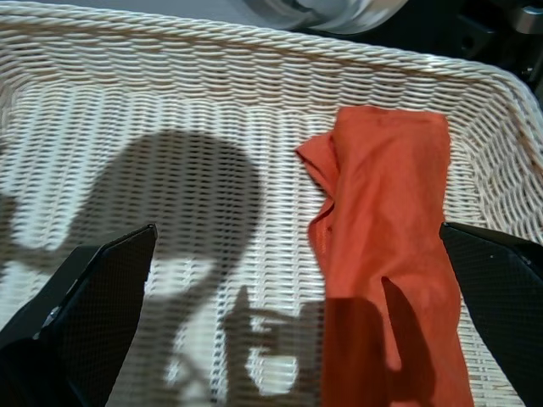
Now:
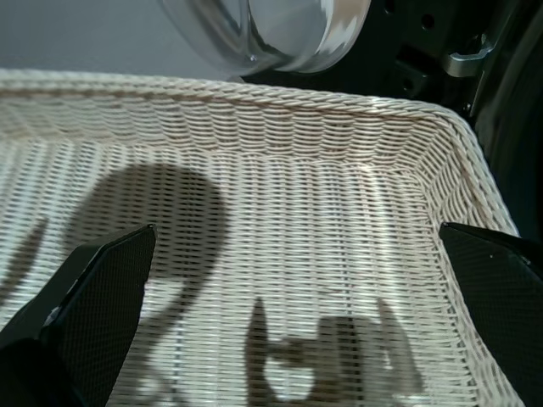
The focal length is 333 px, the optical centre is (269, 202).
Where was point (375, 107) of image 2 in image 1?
[430, 65]
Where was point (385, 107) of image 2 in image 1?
[441, 66]
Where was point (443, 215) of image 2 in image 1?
[492, 184]
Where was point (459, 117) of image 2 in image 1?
[519, 81]
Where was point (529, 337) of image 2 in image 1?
on the gripper
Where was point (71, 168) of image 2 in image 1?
[100, 120]
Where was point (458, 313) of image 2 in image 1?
hidden
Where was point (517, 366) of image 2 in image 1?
on the gripper
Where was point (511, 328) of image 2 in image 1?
on the gripper
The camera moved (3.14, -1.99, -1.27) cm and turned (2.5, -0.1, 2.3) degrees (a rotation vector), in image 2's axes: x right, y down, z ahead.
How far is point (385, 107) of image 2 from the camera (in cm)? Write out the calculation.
In image 1: (441, 66)
Lens distortion: small
Without the rotation = (441, 66) rotated by (-2.5, 0.1, -2.3) degrees = (434, 76)
Disparity in x = 434 - 385 = 49 px
Pixels from centre = 434 - 269 = 165 px
Depth = (focal length * move right - pixels from centre * move ahead) / disparity = (333 * 3.14 - 165 * (-1.27)) / 49 = (1045.62 - (-209.55)) / 49 = 1255.17 / 49 = 25.6 cm
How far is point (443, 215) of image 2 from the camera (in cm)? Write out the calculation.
In image 1: (492, 184)
Lens distortion: small
Without the rotation = (492, 184) rotated by (-2.5, 0.1, -2.3) degrees = (492, 190)
Disparity in x = 492 - 443 = 49 px
Pixels from centre = 492 - 269 = 223 px
Depth = (focal length * move right - pixels from centre * move ahead) / disparity = (333 * 3.14 - 223 * (-1.27)) / 49 = (1045.62 - (-283.21)) / 49 = 1328.83 / 49 = 27.1 cm
